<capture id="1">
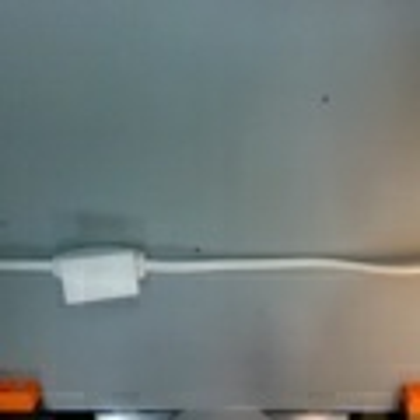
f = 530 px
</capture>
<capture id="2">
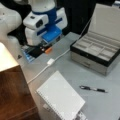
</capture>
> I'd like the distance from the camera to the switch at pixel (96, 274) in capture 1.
32.8 cm.
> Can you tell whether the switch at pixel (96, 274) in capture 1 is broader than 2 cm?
Yes.
